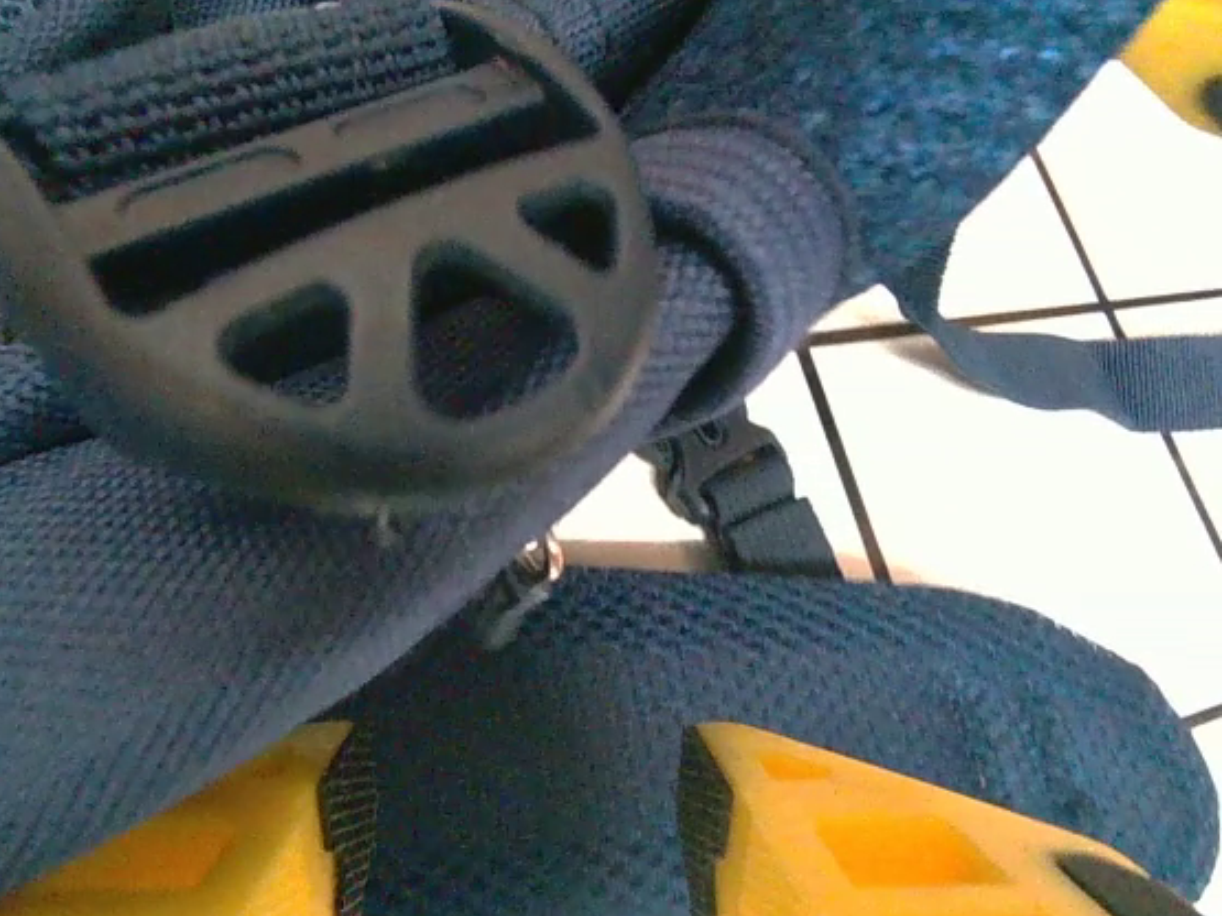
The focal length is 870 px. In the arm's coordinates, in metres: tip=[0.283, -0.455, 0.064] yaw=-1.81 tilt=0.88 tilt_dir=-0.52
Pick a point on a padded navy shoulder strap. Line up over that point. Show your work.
Padded navy shoulder strap: pixel (540, 729)
Going straight down, the gripper lands at: (455, 769)
Offset right in the image ≈ 0.011 m
Offset up in the image ≈ 0.006 m
Image right, in the arm's axes = (cos(yaw), sin(yaw)) = (cos(-1.81), sin(-1.81)) = (-0.237, -0.972)
Image up, in the arm's axes = (-sin(yaw), cos(yaw)) = (0.972, -0.237)
Move = offset right × image right + offset up × image up = 0.011 × (-0.237, -0.972) + 0.006 × (0.972, -0.237) = (0.003, -0.012) m
New position = tip + move = (0.283, -0.455) + (0.003, -0.012) = (0.286, -0.467) m
Distance to move = √(0.003² + (-0.012)²) = 0.012 m
Already lined up (within 0.02 m)? 0.012 < 0.02, so yes
